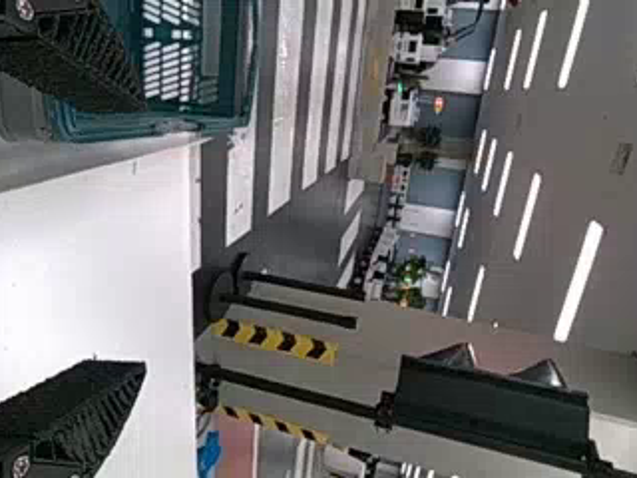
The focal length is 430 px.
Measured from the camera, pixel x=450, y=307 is 11.87 meters away.
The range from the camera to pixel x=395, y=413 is 1.74 meters.
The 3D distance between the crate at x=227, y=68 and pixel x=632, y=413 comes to 2.79 meters.
